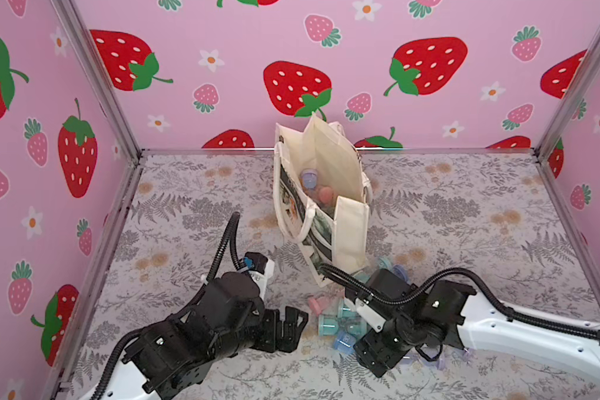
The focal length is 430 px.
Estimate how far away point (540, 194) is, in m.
1.153
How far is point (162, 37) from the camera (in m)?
1.002
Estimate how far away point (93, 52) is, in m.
1.005
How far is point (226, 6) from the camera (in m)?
0.955
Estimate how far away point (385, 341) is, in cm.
71.0
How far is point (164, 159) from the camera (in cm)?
122.1
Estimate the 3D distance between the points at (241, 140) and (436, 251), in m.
0.624
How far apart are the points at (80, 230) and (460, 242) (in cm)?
90.2
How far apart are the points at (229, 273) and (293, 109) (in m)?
0.668
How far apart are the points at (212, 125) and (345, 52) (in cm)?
41.8
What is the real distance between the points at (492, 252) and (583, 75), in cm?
49.0
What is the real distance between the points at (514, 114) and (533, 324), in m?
0.827
